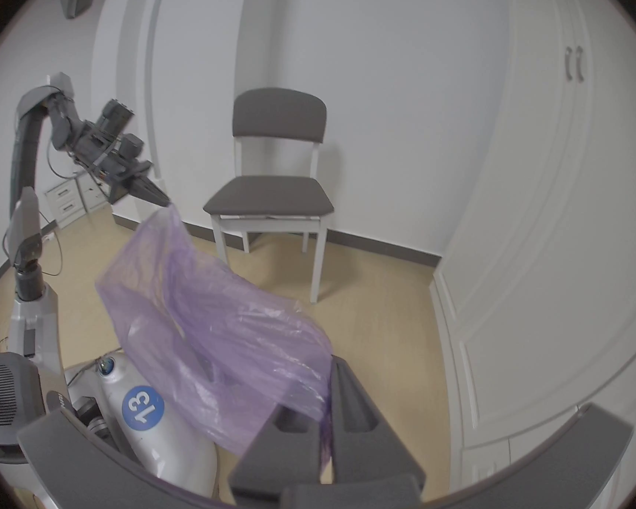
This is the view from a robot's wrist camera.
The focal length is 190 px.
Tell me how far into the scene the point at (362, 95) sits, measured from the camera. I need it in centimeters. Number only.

73

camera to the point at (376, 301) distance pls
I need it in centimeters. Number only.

86

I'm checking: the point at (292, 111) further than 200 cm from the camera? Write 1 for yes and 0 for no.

0

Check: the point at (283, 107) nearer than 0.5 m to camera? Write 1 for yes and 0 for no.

0

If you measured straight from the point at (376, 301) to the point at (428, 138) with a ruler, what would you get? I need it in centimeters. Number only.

83

